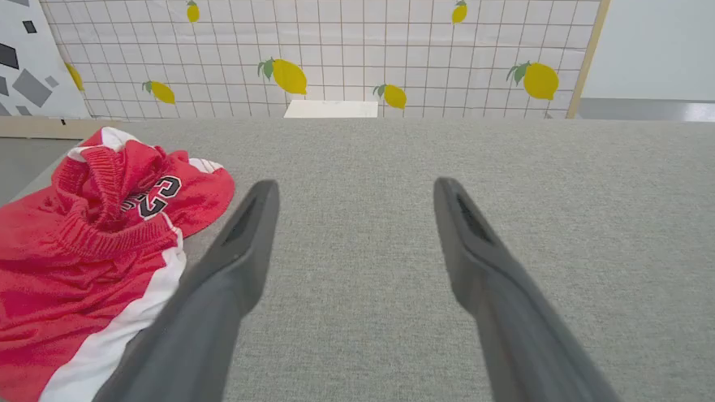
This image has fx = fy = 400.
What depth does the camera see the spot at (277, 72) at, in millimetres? It's roughly 907 millimetres from the lens.
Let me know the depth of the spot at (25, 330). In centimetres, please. It's about 19.6 centimetres away.
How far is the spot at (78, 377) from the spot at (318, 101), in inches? About 32.4 inches, straight-line.
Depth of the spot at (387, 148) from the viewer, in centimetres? Roughly 38.9 centimetres from the viewpoint.
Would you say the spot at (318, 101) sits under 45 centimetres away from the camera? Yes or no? No.
